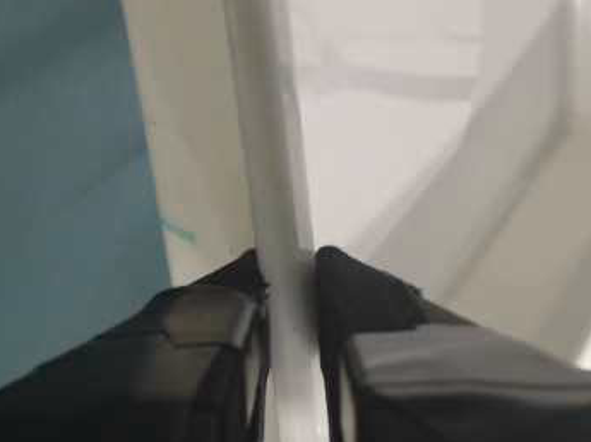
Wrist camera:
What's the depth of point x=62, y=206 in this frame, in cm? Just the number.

53.4

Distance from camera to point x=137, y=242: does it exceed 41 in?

No

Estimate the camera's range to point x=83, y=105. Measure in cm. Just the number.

53.1

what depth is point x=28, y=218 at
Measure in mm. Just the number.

515

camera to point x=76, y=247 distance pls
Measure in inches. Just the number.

21.6

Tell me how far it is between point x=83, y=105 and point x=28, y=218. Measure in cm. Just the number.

6.2

